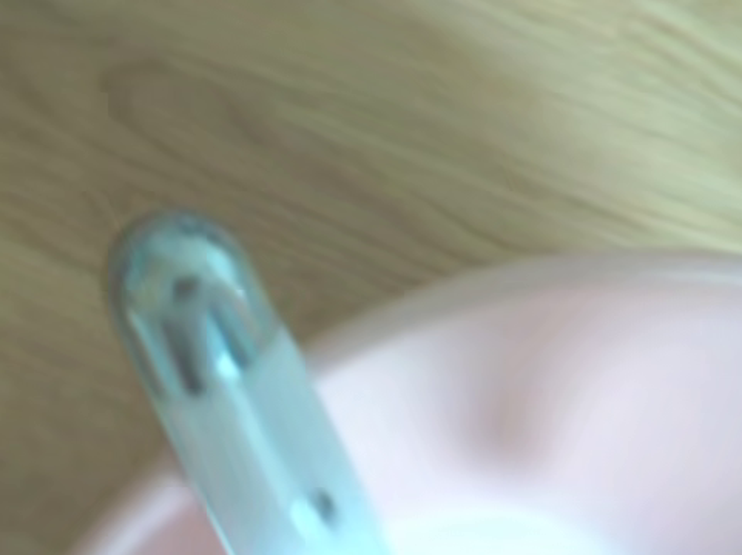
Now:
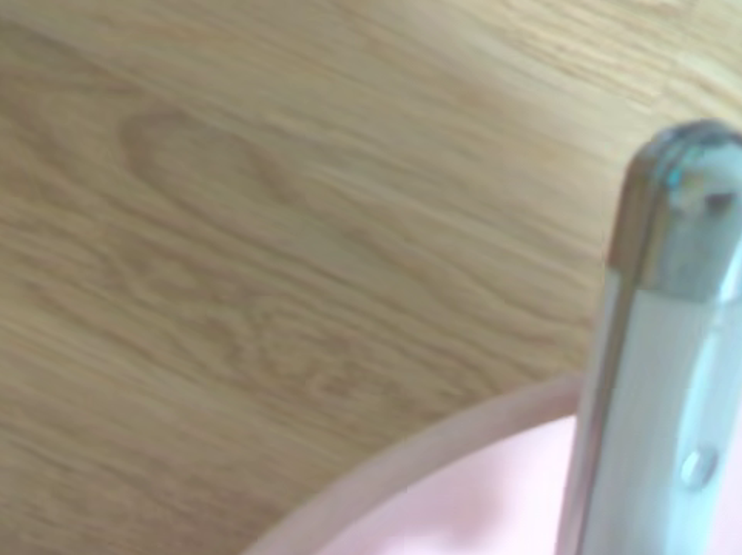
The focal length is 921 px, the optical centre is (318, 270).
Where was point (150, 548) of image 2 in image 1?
[135, 465]
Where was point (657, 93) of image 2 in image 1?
[617, 35]
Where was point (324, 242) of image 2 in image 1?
[297, 180]
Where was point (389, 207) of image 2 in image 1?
[359, 146]
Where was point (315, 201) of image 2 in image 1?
[287, 141]
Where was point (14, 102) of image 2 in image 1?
[0, 54]
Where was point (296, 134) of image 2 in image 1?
[269, 80]
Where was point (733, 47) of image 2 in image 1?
out of view
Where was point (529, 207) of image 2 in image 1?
[495, 144]
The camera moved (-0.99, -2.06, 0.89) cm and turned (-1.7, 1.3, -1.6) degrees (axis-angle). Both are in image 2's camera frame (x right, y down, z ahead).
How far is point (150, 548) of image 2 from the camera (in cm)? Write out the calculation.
In image 1: (135, 465)
Lens distortion: small
With the camera's turn undone = (135, 465) rotated by (1.7, -1.3, 1.6) degrees = (109, 432)
Shift in y = 432 − 548 = -116 px
Pixels from centre = 432 − 270 = 162 px
Depth = (focal length × move down − pixels from centre × move ahead) / shift = (921 × (-2.06) − 162 × 0.89) / (-116) = (-1897.26 − 144.18) / (-116) = -2041.44 / (-116) = 17.6 cm
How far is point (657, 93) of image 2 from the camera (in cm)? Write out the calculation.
In image 1: (617, 35)
Lens distortion: small
With the camera's turn undone = (617, 35) rotated by (1.7, -1.3, 1.6) degrees = (603, 16)
Shift in y = 16 − 93 = -77 px
Pixels from centre = 16 − 270 = -254 px
Depth = (focal length × move down − pixels from centre × move ahead) / shift = (921 × (-2.06) − (-254) × 0.89) / (-77) = (-1897.26 − (-226.06)) / (-77) = -1671.2 / (-77) = 21.7 cm
